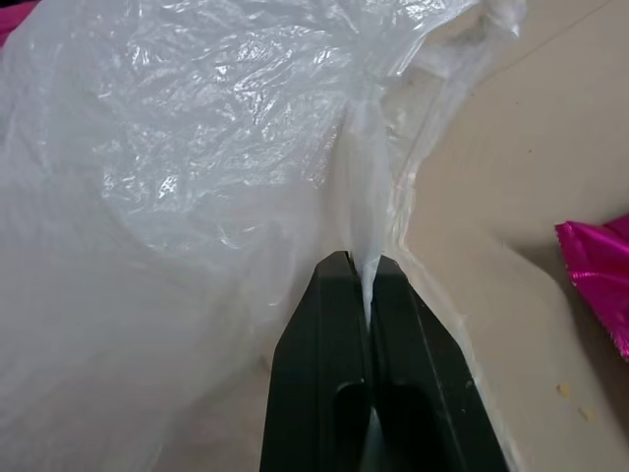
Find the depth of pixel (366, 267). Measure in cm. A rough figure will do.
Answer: 8 centimetres, roughly.
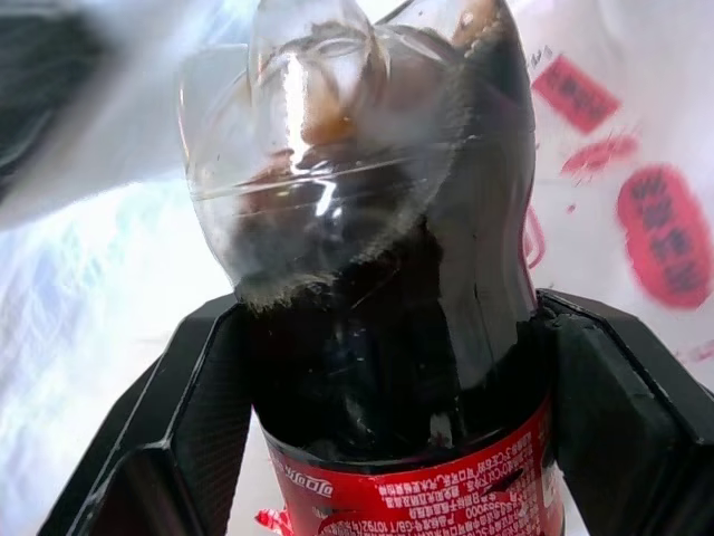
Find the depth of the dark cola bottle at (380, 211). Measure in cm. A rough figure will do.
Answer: 6 centimetres, roughly.
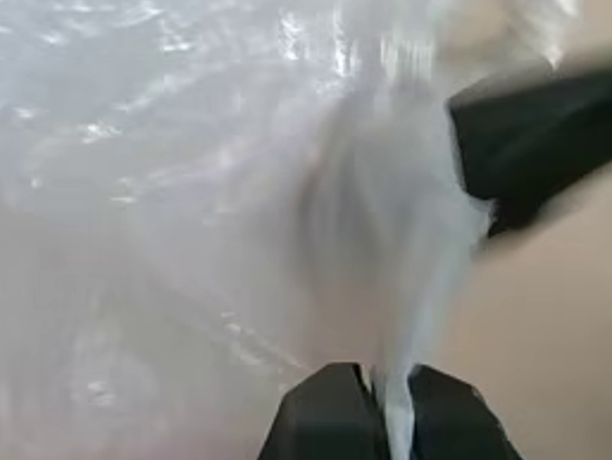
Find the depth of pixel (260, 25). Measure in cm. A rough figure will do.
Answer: 14 centimetres, roughly.
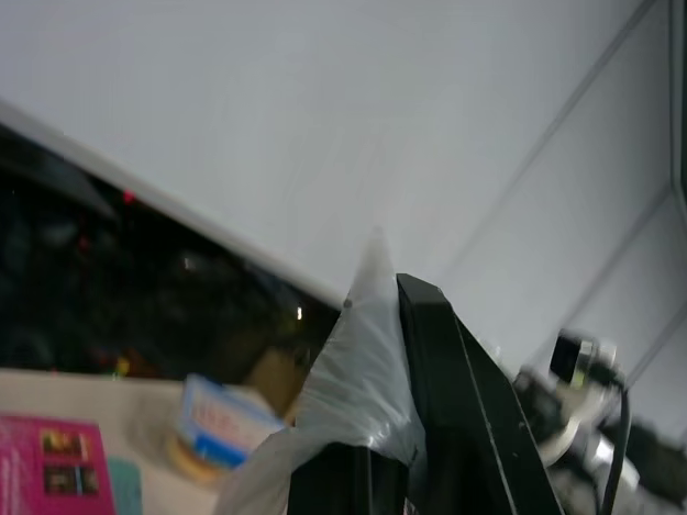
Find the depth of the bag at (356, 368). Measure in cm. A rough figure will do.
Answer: 7 centimetres, roughly.
